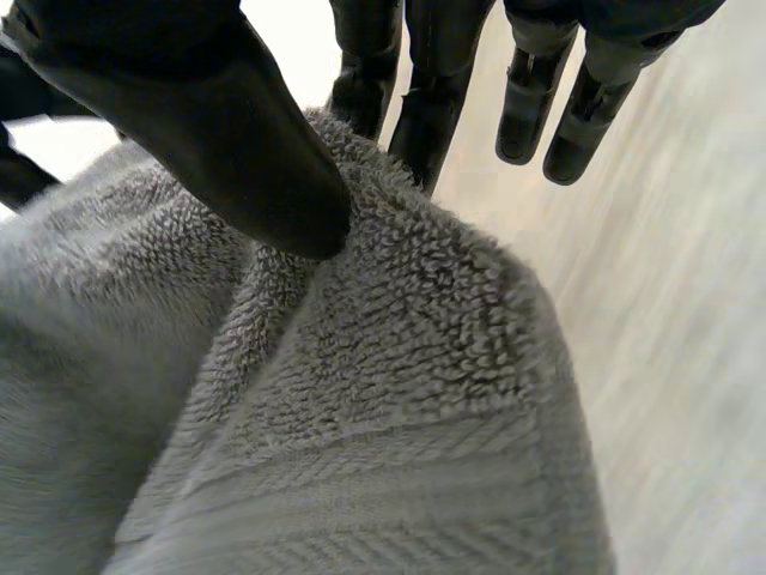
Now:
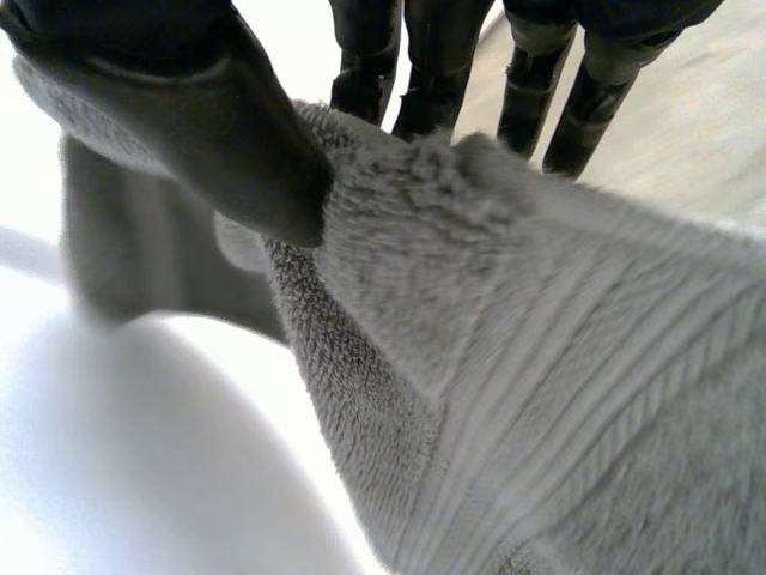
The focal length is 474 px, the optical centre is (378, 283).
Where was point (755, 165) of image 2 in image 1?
[639, 125]
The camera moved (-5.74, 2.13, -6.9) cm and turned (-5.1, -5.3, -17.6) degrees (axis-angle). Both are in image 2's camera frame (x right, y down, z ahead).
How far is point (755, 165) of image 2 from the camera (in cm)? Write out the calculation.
Same point in image 1: (639, 125)
Lens distortion: small
With the camera's turn undone = (639, 125) rotated by (5.1, 5.3, 17.6) degrees = (754, 168)
Shift in y = 168 − 165 = 3 px, too small to triangulate
Depth ≈ 60.1 cm
